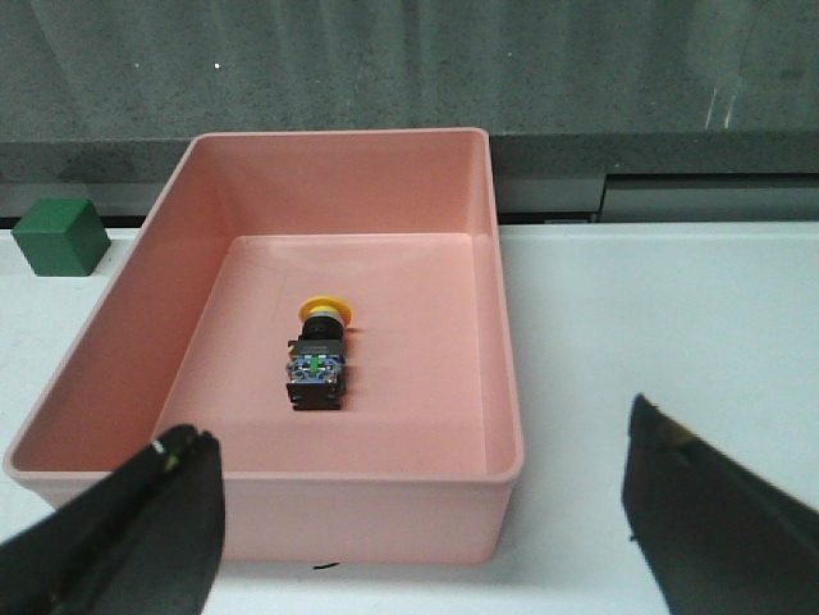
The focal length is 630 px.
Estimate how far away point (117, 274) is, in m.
0.390
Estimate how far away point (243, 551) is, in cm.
34.2
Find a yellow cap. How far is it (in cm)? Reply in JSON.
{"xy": [323, 301], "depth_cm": 45.8}
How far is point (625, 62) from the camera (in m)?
0.620
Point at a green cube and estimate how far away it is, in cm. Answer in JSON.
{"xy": [60, 236], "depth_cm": 52.2}
